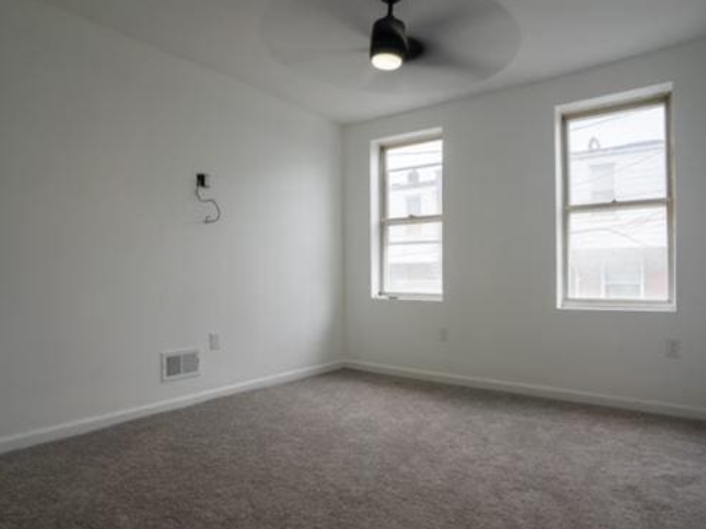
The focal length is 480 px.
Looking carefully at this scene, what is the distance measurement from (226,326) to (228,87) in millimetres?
1885

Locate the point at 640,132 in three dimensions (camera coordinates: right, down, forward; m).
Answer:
(2.09, -0.96, 3.52)

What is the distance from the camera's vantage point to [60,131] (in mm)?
2859

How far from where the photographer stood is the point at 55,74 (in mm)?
2848

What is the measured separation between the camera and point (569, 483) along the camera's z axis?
2.16 metres

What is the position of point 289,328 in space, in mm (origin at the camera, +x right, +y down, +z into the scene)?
(-577, 582, 4335)

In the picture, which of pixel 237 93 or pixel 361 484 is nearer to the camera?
pixel 361 484

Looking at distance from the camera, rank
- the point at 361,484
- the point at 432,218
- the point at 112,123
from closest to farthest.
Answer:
the point at 361,484
the point at 112,123
the point at 432,218

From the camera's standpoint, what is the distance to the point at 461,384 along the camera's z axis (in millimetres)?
4113

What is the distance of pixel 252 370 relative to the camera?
13.1 feet

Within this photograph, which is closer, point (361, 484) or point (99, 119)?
point (361, 484)

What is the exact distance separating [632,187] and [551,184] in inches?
21.9

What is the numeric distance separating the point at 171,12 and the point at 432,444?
294cm

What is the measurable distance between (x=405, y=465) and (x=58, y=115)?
2775 mm

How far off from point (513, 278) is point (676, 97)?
164 centimetres

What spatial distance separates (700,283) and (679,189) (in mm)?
644

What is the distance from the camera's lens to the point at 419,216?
4602mm

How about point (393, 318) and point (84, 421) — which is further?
point (393, 318)

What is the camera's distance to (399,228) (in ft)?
15.6

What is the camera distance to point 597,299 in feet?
11.9

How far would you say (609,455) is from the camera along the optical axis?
2497 millimetres

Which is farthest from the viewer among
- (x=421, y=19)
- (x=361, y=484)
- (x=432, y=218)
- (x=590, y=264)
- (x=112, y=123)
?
(x=432, y=218)

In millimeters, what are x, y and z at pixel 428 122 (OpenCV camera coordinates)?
(689, -1292, 4426)
